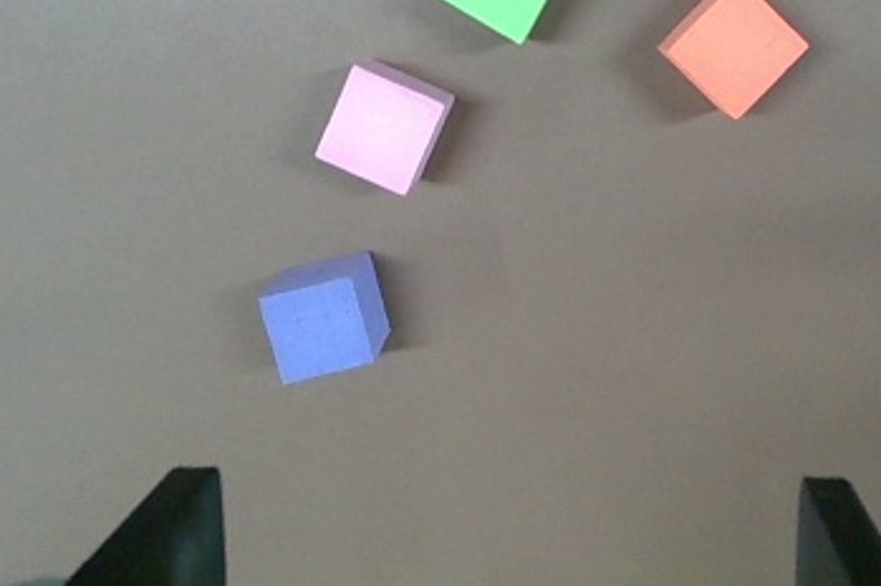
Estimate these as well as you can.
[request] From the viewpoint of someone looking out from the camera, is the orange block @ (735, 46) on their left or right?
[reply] right
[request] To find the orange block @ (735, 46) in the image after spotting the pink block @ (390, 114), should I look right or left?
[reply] right
